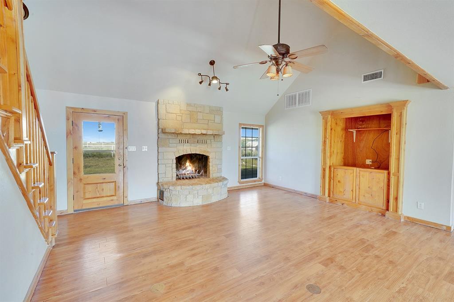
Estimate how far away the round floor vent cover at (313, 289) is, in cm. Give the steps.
Edge pixels: (306, 285), (320, 292)
Actual span ≈ 15.8 cm
Span in pixels = √((320 − 306)² + (292 − 285)²) = 16 px
Focal length ≈ 210 px
Distance = focal length × actual span ÷ span in pixels = 210 × 15.8 ÷ 16 = 207.4 cm
